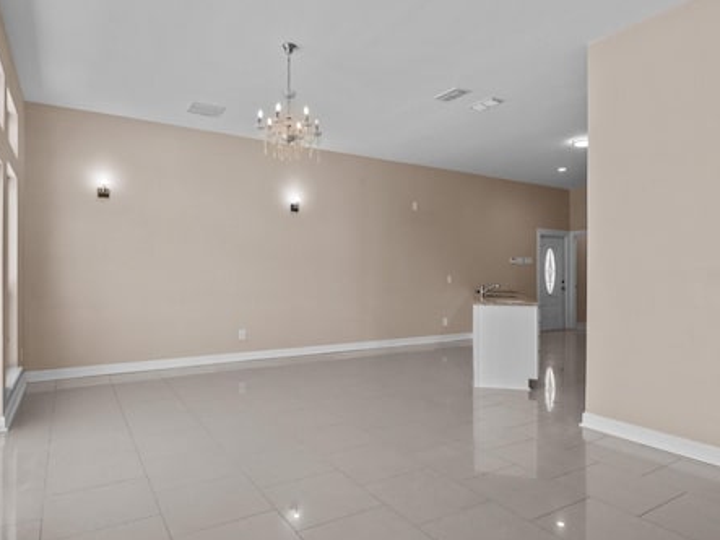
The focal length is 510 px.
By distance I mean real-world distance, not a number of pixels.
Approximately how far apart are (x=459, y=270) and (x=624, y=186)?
5.40m

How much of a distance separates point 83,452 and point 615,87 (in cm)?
495

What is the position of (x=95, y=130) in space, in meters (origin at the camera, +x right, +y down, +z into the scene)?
(-3.19, -1.68, 6.02)

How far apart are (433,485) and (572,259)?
9056 mm

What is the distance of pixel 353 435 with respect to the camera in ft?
13.7

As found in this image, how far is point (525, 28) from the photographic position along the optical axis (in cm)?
386

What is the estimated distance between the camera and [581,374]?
6.45 metres

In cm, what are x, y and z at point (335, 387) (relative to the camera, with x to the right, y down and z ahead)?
(-27, 130, 575)

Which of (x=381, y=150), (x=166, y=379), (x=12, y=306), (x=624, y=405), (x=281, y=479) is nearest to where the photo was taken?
(x=281, y=479)

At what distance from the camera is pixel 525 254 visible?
1035 centimetres

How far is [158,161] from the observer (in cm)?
642

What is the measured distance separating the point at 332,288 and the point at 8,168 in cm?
455

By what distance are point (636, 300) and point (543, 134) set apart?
3497 millimetres

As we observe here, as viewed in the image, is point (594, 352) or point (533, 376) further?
point (533, 376)

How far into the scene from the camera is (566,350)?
8.25m

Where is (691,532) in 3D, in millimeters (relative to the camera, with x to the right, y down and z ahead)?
(1689, 1330, 2695)

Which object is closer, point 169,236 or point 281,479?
point 281,479

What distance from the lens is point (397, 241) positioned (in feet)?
28.2

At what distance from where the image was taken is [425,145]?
24.8 feet

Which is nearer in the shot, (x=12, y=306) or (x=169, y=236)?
(x=12, y=306)

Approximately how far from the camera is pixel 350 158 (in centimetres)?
808

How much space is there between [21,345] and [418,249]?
587cm

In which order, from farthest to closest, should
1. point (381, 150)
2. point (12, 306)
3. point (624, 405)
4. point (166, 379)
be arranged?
point (381, 150) > point (166, 379) > point (12, 306) > point (624, 405)
